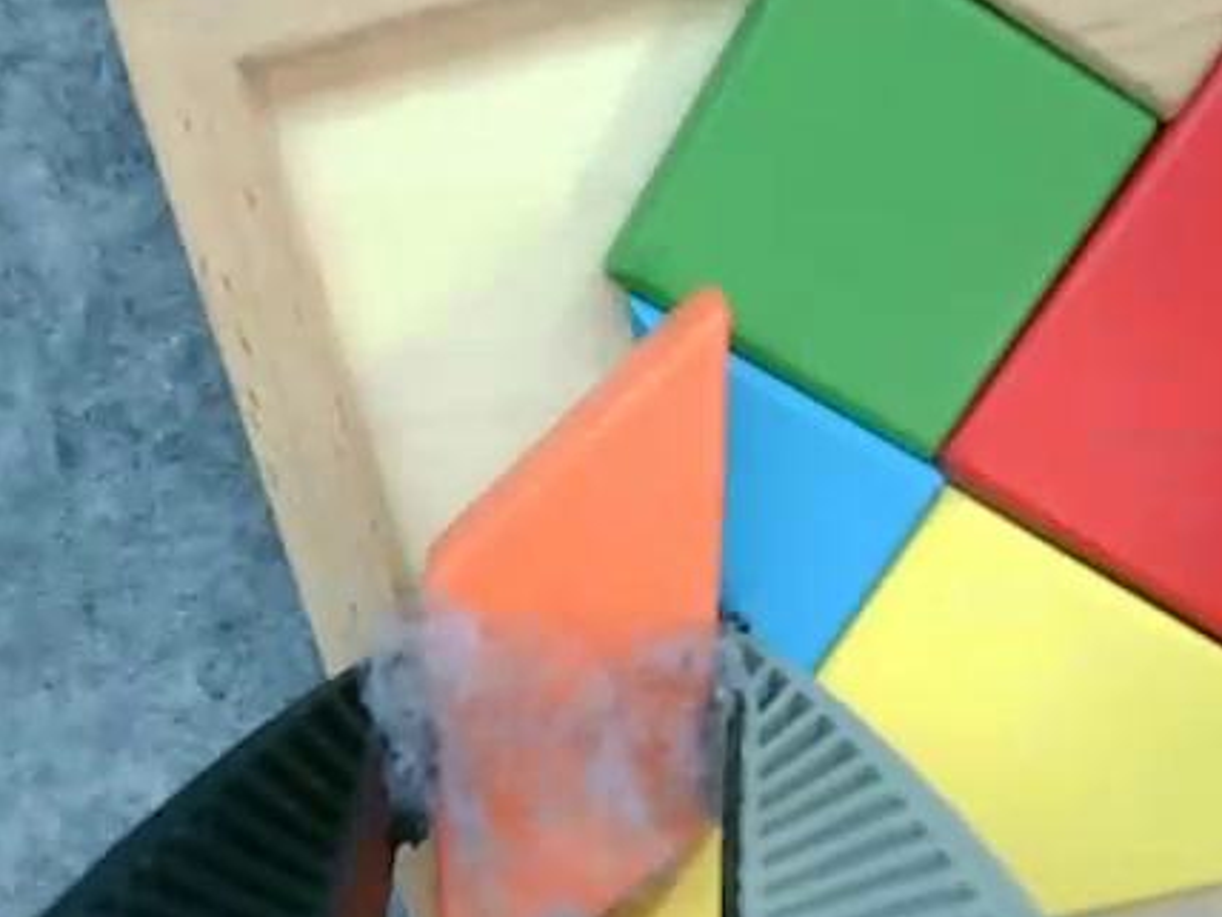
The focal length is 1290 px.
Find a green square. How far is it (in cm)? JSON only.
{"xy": [886, 172], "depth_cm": 11.6}
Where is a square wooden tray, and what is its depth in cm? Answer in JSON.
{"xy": [415, 95], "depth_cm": 12.2}
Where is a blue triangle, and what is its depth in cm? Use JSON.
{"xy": [829, 501], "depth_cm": 12.5}
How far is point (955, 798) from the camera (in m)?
0.14
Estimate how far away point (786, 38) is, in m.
0.11
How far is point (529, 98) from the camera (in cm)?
12.2
